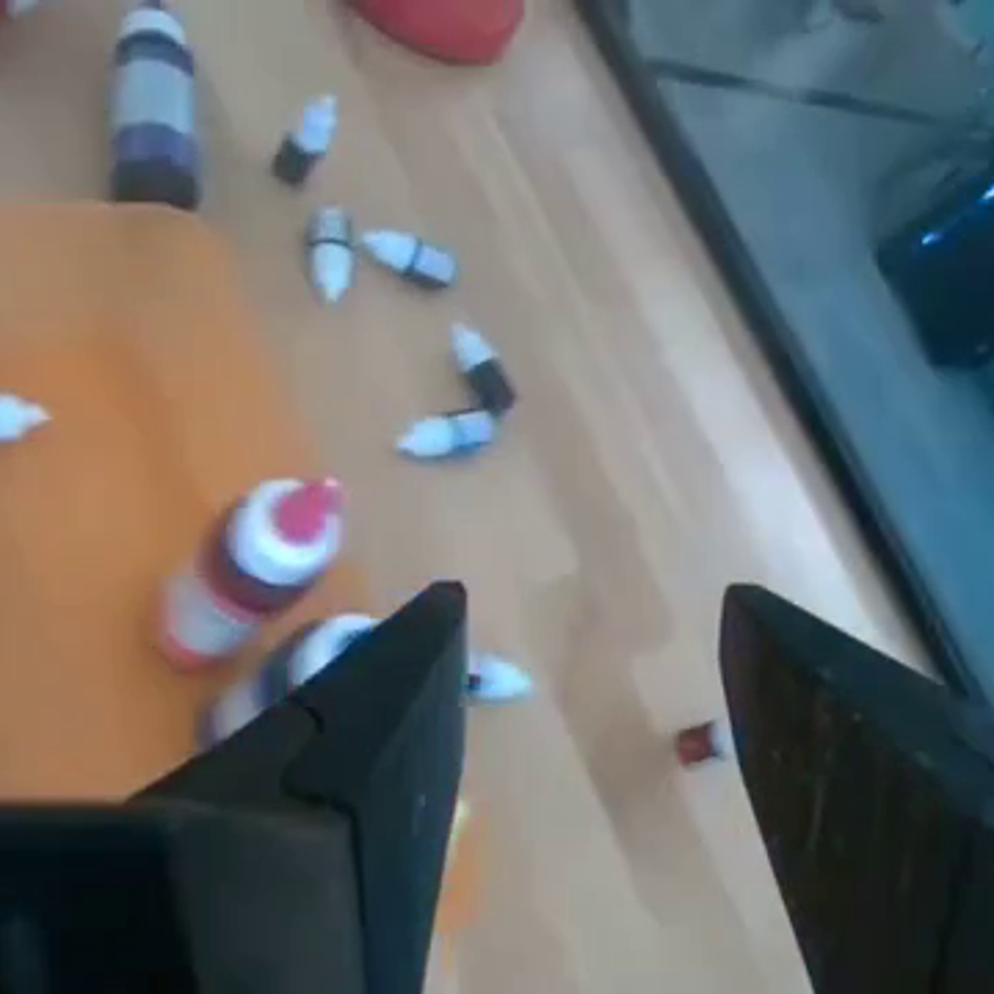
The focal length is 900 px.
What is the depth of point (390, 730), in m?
0.071
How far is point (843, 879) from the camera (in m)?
0.077
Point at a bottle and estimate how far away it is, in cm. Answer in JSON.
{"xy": [271, 542], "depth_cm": 24.8}
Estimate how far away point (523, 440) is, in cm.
45.4
